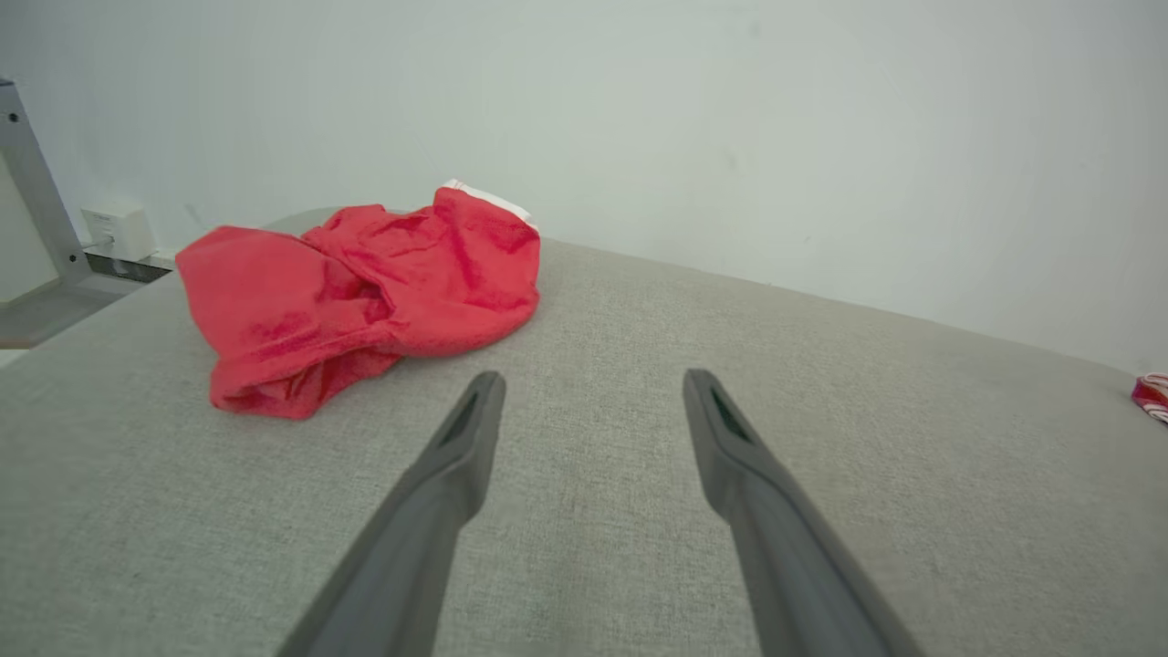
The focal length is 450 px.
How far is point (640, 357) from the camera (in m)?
0.28
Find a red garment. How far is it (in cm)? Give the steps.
Position in the image: (395, 286)
Endpoints: (203, 334), (537, 269)
Size in pixels = √((537 - 203)² + (334 - 269)²) = 340 px
Physical size ≈ 18.3 cm
Distance = focal length × physical size / size in pixels = 450 × 18.3 / 340 = 24.2 cm
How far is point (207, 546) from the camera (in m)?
0.16
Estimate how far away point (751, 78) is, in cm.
60.0
